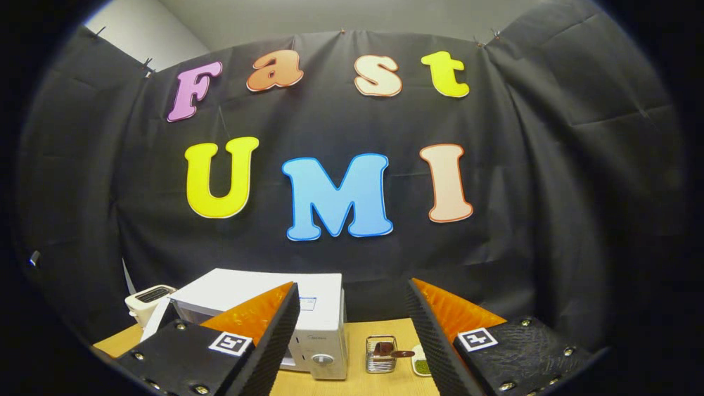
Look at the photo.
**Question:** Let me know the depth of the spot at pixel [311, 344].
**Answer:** 330 millimetres

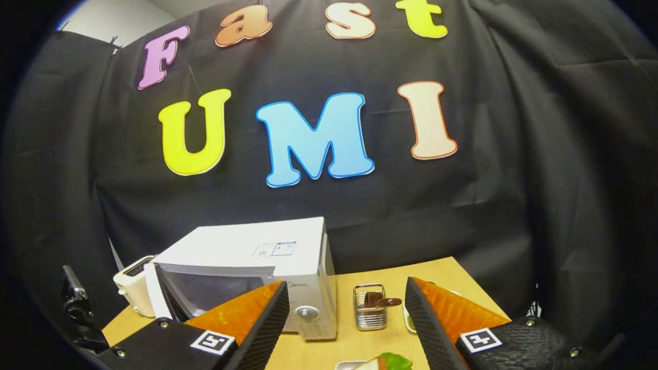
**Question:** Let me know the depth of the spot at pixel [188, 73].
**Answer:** 655 millimetres

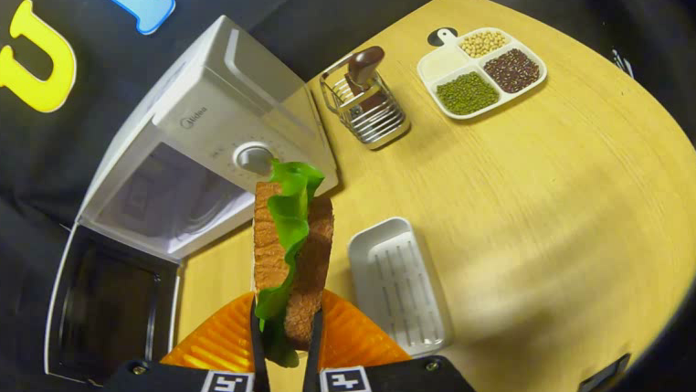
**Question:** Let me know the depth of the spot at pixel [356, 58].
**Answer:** 225 millimetres

